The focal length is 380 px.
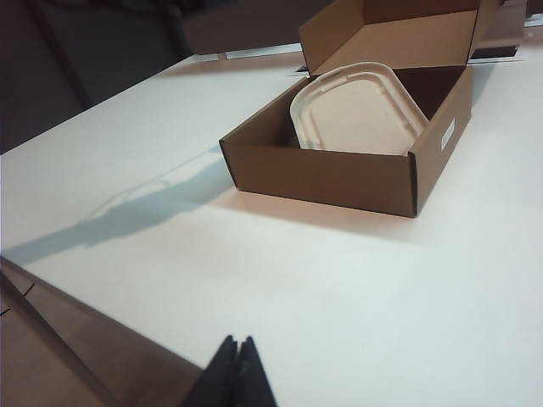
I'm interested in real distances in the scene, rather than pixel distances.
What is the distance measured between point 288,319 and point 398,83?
0.280 metres

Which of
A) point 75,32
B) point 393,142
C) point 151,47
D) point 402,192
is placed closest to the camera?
point 402,192

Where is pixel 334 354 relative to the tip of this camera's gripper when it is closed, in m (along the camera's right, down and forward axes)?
(0.045, 0.058, 0.145)

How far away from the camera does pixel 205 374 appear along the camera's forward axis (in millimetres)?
83

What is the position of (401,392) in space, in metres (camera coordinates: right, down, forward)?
(0.069, 0.104, 0.212)

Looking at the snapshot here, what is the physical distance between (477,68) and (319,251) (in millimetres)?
401

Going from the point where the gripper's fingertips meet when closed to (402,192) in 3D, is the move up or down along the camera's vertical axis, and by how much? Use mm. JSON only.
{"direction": "up", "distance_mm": 46}

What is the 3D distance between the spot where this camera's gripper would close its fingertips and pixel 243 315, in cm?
19.6

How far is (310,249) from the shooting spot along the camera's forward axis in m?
0.325

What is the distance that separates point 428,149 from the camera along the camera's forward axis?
1.037 ft

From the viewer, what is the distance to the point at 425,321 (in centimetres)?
24.3

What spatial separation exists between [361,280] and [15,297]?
78.9cm

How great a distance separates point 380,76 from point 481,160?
14.6 cm

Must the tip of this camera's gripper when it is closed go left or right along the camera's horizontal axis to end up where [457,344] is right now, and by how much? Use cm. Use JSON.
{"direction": "right", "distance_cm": 11.5}

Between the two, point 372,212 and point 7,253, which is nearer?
point 372,212

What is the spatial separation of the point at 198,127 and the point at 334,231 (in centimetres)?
38.3

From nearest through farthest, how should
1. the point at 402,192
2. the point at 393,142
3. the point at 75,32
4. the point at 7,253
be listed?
the point at 402,192, the point at 393,142, the point at 7,253, the point at 75,32

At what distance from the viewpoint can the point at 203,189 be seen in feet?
1.510

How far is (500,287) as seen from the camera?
250mm

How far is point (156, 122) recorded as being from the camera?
28.29 inches

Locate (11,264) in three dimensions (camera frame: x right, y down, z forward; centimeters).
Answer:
(-30.0, 7.0, 43.8)

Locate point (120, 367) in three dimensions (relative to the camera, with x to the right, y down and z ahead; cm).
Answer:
(-46.0, 49.0, 114.8)

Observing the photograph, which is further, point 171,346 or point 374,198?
point 374,198

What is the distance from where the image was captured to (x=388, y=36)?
551 millimetres

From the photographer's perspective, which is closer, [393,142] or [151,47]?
[393,142]

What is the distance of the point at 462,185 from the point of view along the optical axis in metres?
0.344

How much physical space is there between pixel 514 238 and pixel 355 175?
0.417ft
